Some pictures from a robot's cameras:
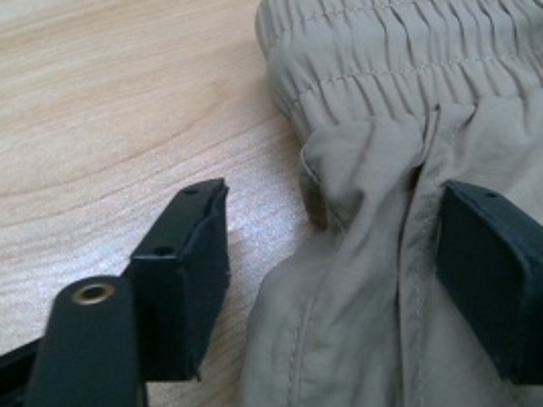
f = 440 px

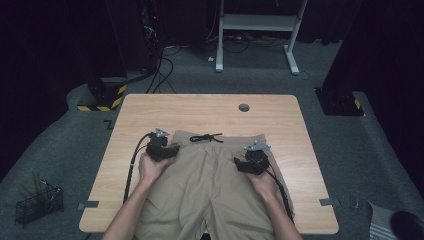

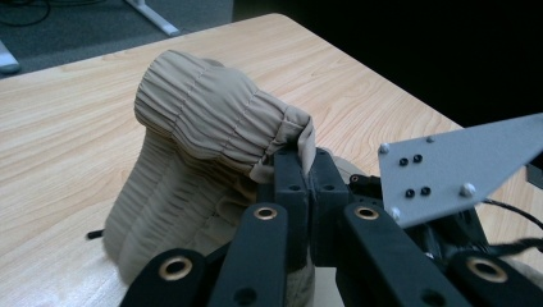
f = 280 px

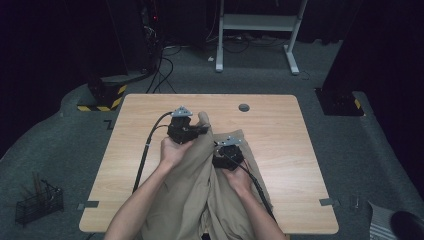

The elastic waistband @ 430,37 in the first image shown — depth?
The elastic waistband @ 430,37 in the first image shown sits 11.4 cm from the camera.
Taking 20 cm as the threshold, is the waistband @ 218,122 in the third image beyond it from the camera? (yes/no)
no
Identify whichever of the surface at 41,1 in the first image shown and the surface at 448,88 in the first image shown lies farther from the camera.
Of the surface at 41,1 in the first image shown and the surface at 448,88 in the first image shown, the more distant from the viewpoint is the surface at 41,1 in the first image shown.
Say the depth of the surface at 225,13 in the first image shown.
The camera sees the surface at 225,13 in the first image shown at a depth of 14.6 cm.
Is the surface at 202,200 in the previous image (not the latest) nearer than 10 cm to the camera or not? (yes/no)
no
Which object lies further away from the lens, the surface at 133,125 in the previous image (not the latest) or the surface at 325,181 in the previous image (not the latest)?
Comparing the surface at 325,181 in the previous image (not the latest) and the surface at 133,125 in the previous image (not the latest), the more distant object is the surface at 133,125 in the previous image (not the latest).
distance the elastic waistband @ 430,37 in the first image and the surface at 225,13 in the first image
The actual distance between the elastic waistband @ 430,37 in the first image and the surface at 225,13 in the first image is close to 6.9 cm.
